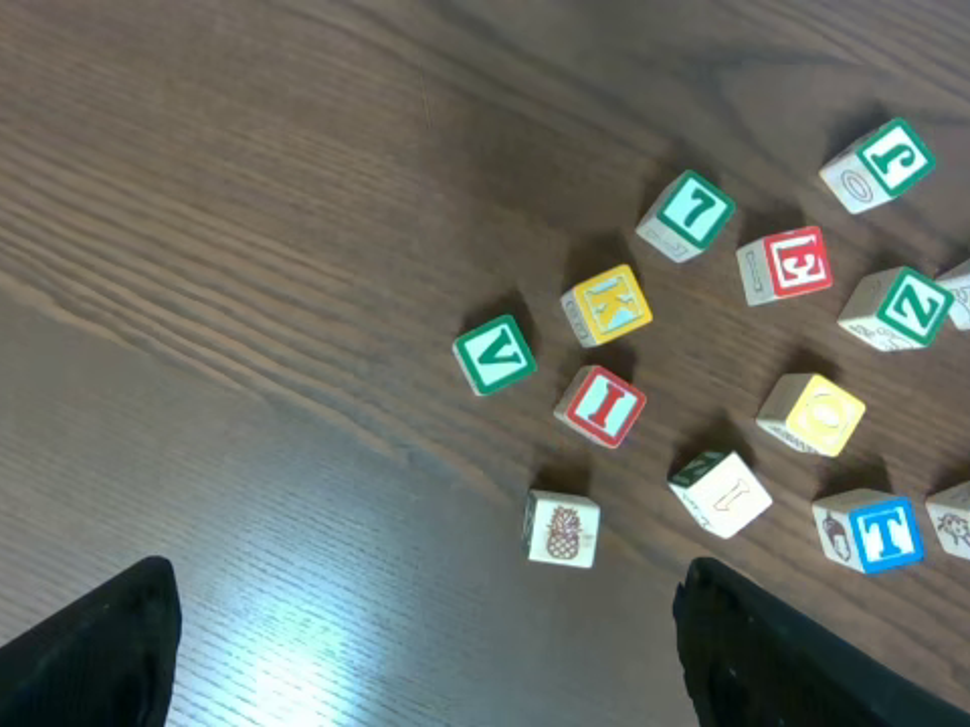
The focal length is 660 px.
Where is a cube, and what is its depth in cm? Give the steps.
Location: (884, 164)
Edges: (859, 142), (899, 195)
Apparent size = √((899 - 859)² + (195 - 142)²) = 66 px
True size ≈ 3.2 cm
Distance from the camera = focal length · true size / apparent size = 660 · 3.2 / 66 = 32.0 cm
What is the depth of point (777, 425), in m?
0.320
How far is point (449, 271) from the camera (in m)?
0.345
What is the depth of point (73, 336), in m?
0.344
